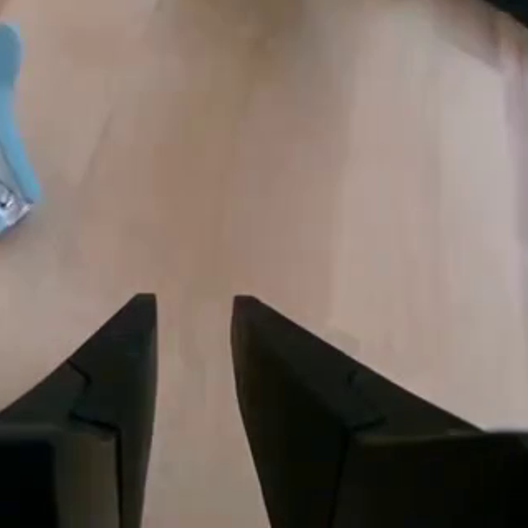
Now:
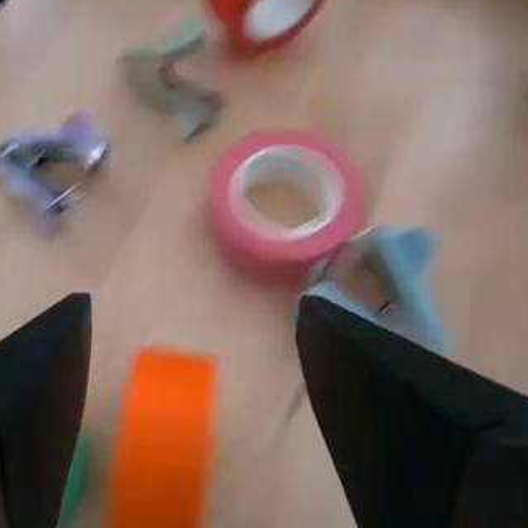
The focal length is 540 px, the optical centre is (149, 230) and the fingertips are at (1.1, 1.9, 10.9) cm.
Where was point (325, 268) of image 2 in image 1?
out of view
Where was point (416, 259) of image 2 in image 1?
[2, 70]
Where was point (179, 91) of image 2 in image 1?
out of view
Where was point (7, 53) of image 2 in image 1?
out of view
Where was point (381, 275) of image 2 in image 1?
out of view
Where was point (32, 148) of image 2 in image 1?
out of view
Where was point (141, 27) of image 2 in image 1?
out of view
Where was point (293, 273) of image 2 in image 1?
out of view
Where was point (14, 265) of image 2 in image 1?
out of view
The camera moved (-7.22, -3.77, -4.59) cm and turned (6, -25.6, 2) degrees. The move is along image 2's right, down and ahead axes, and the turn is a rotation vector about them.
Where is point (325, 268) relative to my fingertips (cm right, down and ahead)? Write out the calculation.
In image 1: out of view, so can't triangulate
Depth ≈ 20.7 cm
Right of the camera = (x − centre x) × depth ÷ focal length = (325 − 149) × 20.7 ÷ 540 = 6.7 cm
Down from the camera = (y − centre y) × depth ÷ focal length = (268 − 230) × 20.7 ÷ 540 = 1.5 cm
From the fingertips = (right, down, depth) − fingertips = (6.7, 1.5, 20.7) − (1.1, 1.9, 10.9) = (5.6, -0.4, 9.8) cm
Between the fingers? no
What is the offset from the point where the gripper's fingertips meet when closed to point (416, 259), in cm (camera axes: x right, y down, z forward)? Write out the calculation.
In image 1: (2, 70)
Lens distortion: small
Corrected for the turn = (2, 70) rotated by (-6, 25.6, -2) degrees = (244, 134)
Disparity in x = 244 − 416 = -172 px
Pixels from centre = 244 − 149 = 95 px
Depth = (focal length × move right − pixels from centre × move ahead) ÷ disparity = (540 × (-7.22) − 95 × (-4.59)) ÷ (-172) = (-3898.8 − (-436.05)) ÷ (-172) = -3462.75 ÷ (-172) = 20.1 cm
Right of the camera = (x − centre x) × depth ÷ focal length = (416 − 149) × 20.1 ÷ 540 = 9.9 cm
Down from the camera = (y − centre y) × depth ÷ focal length = (259 − 230) × 20.1 ÷ 540 = 1.1 cm
From the fingertips = (right, down, depth) − fingertips = (9.9, 1.1, 20.1) − (1.1, 1.9, 10.9) = (8.8, -0.8, 9.2) cm
Between the fingers? no
